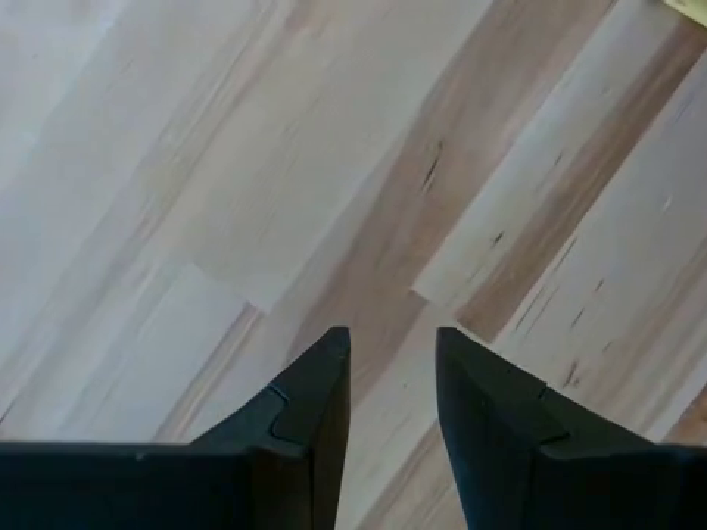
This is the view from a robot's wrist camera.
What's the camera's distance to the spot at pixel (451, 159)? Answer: 21.0 centimetres
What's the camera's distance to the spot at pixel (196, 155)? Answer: 21.4 centimetres
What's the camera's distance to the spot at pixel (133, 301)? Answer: 21.6 centimetres
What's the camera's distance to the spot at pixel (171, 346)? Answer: 21.6 centimetres
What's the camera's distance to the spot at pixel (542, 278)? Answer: 21.0 centimetres
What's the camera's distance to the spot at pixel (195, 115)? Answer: 21.3 centimetres
